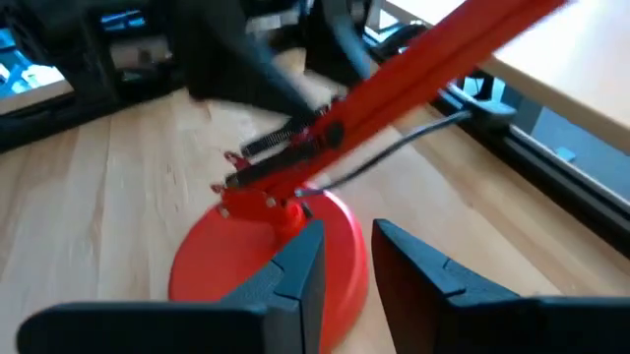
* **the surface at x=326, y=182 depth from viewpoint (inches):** 11.8
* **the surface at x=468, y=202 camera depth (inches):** 10.2
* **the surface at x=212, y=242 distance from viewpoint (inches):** 9.4
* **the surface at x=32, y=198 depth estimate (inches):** 13.9
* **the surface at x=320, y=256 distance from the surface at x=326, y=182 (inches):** 8.6
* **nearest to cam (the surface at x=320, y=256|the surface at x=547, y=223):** surface at x=320, y=256
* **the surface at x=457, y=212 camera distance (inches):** 9.9
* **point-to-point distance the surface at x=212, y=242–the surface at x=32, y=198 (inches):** 10.5
